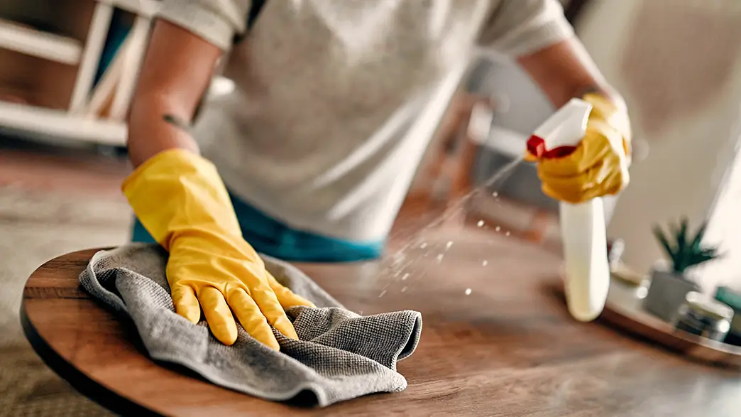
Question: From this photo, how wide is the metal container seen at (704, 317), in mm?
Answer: 82

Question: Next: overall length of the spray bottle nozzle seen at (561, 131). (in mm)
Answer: 89

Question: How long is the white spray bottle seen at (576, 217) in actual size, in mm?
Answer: 266

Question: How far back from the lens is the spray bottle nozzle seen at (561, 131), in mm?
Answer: 1039

